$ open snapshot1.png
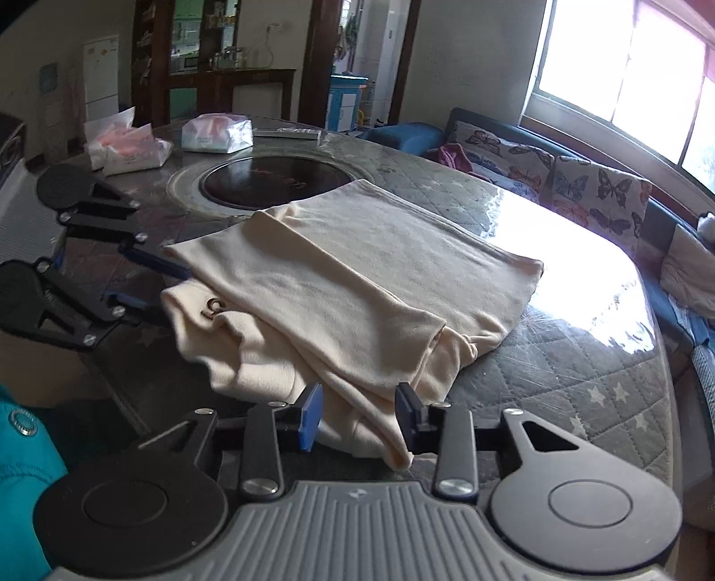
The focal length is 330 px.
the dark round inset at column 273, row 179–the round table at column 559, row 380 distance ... 45 cm
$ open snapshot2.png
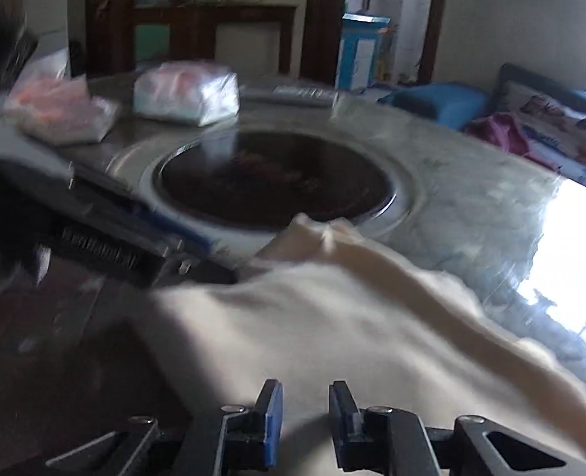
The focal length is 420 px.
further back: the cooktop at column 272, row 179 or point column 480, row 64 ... point column 480, row 64
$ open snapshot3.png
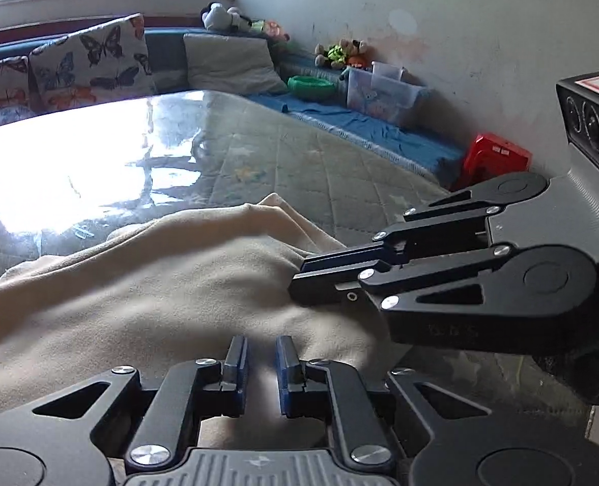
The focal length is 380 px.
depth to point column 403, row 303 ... 13 cm
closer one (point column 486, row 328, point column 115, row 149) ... point column 486, row 328
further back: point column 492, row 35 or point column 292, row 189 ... point column 492, row 35
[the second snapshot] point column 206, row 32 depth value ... 223 cm
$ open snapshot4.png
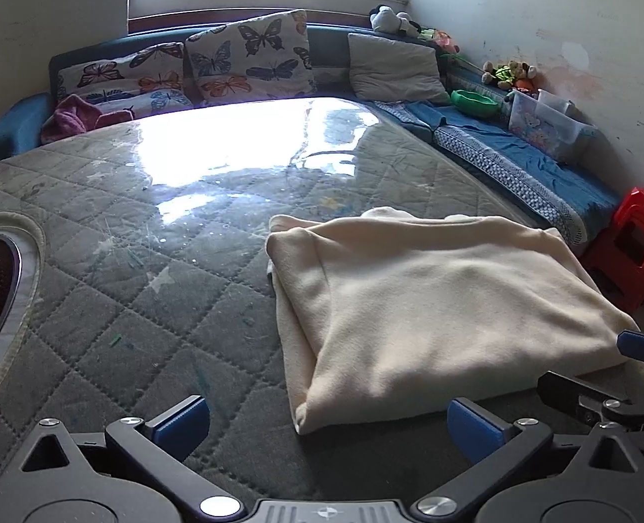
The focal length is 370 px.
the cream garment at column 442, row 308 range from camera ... 22 cm
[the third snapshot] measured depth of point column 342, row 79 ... 208 cm
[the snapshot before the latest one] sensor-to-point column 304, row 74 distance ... 228 cm
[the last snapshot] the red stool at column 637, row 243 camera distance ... 121 cm
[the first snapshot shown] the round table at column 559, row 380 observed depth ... 24 cm
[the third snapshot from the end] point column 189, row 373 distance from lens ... 17 cm
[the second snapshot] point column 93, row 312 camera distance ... 23 cm
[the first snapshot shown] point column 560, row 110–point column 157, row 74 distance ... 422 cm
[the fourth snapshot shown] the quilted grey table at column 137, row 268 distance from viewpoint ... 25 cm
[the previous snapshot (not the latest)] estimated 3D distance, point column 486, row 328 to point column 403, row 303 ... 3 cm
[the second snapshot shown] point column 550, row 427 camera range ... 16 cm
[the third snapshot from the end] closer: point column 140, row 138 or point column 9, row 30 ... point column 9, row 30
